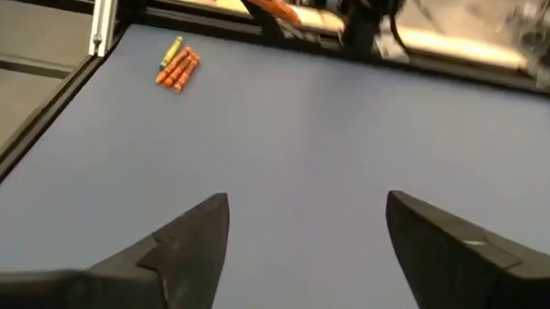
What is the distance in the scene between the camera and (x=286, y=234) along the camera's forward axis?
0.275m

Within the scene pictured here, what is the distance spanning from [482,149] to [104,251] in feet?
1.460

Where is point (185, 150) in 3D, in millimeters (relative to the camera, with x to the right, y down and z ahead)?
(-91, -4, 323)

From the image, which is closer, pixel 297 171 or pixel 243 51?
pixel 297 171

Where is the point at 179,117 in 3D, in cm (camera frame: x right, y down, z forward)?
(-10.7, -4.2, 35.5)

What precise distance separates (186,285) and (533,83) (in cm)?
69.4

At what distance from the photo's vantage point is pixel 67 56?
39.4 centimetres

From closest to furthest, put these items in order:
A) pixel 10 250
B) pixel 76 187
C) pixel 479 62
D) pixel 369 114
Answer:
pixel 10 250
pixel 76 187
pixel 369 114
pixel 479 62

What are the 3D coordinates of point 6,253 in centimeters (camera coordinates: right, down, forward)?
(-19.4, 7.1, 22.6)

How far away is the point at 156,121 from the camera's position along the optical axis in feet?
1.130

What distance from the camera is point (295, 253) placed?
265 mm

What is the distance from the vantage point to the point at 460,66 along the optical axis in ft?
1.806

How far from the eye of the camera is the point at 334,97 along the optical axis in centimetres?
43.5

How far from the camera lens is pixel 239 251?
0.257 m

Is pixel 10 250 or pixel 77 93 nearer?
pixel 10 250

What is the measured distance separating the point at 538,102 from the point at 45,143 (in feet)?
2.325

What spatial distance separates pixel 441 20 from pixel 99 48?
358.6 cm

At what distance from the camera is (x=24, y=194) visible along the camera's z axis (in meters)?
0.260

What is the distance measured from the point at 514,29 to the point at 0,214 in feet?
14.095

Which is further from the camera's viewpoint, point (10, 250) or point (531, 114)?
point (531, 114)

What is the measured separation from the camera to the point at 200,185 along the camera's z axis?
0.296 m

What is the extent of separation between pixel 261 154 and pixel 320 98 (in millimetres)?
140

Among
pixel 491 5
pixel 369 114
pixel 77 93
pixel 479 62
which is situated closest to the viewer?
pixel 77 93
